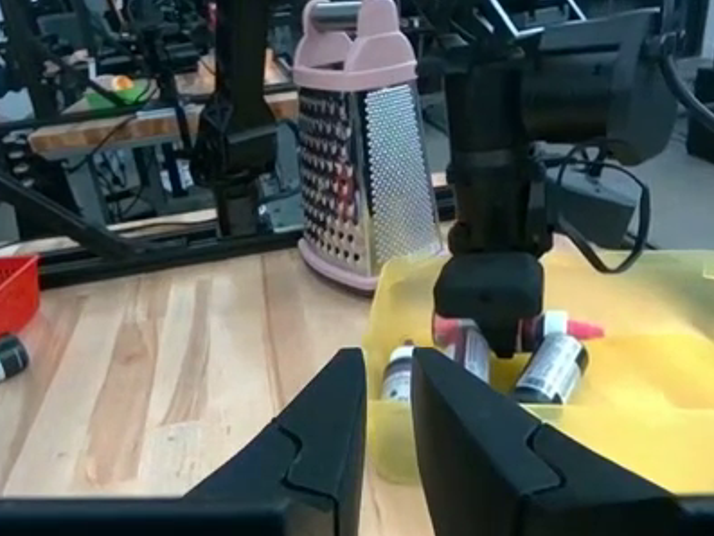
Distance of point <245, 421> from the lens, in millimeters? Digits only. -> 414
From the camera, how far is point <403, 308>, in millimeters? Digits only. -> 480
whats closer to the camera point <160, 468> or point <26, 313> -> point <160, 468>
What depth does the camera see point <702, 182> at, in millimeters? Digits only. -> 2998
